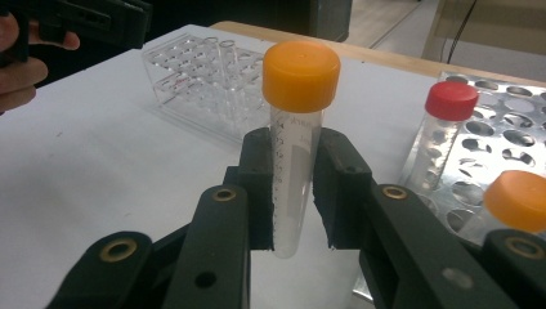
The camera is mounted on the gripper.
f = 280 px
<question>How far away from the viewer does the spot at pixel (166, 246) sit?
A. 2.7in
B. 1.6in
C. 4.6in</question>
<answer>A</answer>
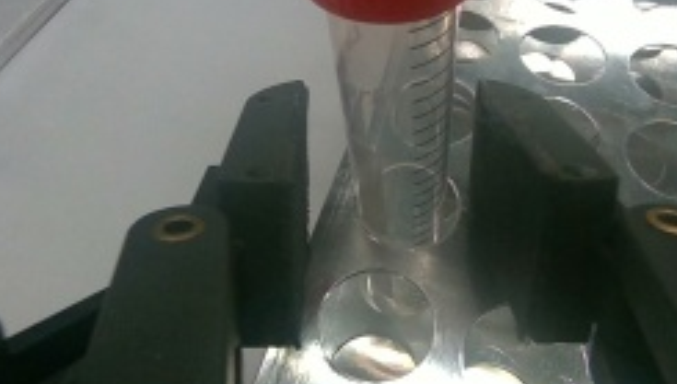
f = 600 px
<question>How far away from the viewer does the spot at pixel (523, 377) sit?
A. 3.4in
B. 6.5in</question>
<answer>A</answer>
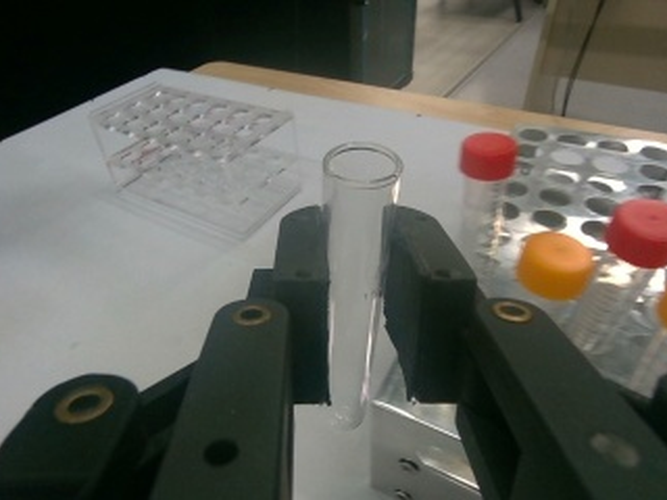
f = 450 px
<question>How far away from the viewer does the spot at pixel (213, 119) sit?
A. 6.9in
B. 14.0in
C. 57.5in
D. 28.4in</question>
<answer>B</answer>
